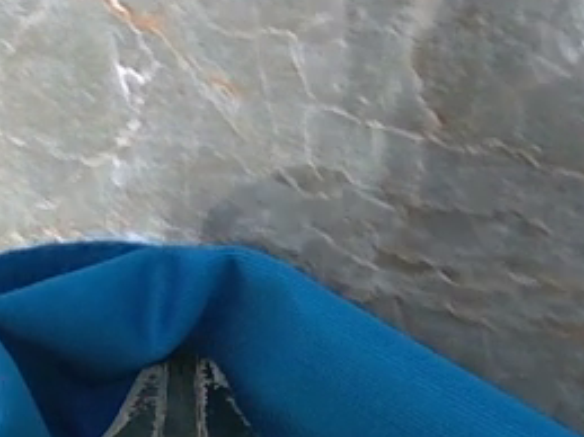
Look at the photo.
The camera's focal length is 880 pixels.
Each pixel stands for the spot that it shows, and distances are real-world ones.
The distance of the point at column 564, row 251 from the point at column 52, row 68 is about 0.099 metres.
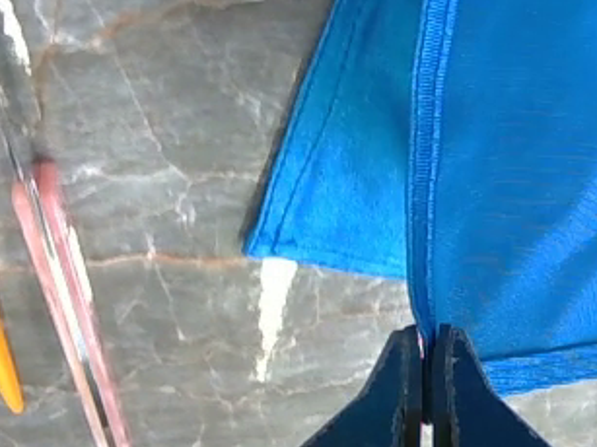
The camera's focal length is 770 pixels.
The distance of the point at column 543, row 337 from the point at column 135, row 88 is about 0.144 metres.
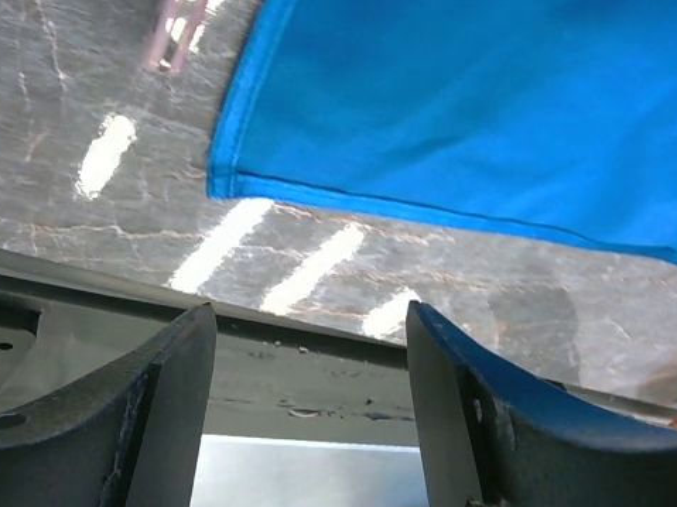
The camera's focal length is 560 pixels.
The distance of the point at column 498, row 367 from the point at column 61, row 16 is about 0.125 metres.
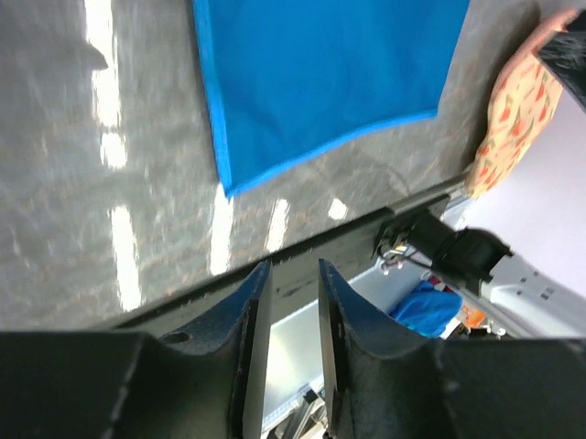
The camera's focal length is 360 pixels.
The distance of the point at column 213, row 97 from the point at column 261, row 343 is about 0.152 metres.
